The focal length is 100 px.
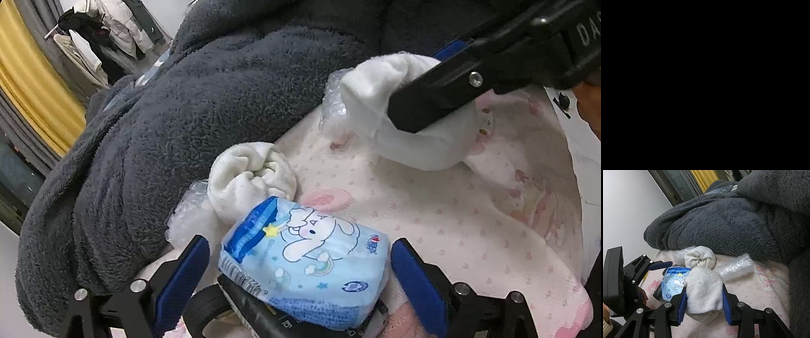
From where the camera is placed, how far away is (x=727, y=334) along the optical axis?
0.333 feet

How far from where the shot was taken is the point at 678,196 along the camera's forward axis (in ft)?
6.622

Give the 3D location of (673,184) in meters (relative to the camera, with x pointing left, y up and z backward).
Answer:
(0.773, 1.694, -1.802)

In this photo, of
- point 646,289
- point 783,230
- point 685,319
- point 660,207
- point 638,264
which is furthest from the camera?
point 660,207

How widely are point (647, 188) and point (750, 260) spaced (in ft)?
7.376

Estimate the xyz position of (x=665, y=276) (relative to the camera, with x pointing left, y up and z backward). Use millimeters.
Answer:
(83, -45, -181)

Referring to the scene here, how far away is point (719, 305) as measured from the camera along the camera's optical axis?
89mm

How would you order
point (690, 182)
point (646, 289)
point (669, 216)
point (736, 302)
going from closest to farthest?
point (736, 302), point (646, 289), point (669, 216), point (690, 182)

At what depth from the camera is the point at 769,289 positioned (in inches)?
4.62

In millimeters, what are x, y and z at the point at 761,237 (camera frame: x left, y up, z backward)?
(-94, 30, -146)

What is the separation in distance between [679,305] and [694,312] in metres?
0.020

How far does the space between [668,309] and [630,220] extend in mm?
1566

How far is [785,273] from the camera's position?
12.7 cm

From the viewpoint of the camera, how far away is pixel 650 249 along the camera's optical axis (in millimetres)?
1346

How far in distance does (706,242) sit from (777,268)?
6.50 inches

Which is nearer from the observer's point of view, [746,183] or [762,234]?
[762,234]

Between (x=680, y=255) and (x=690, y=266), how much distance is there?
40mm

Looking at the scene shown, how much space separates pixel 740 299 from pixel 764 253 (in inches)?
3.38

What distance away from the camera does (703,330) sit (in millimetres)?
115

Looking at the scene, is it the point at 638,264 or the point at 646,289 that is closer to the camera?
the point at 638,264

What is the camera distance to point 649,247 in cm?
133.2

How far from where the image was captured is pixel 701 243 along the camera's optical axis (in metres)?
0.240

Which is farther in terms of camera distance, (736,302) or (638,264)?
(638,264)
